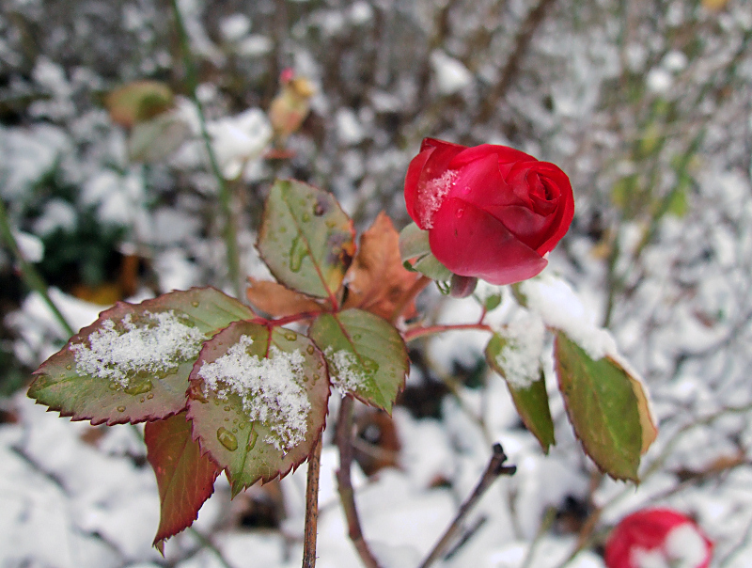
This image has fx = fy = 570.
the red rose bud near column 488, row 208 grip opening (cm):
3.5
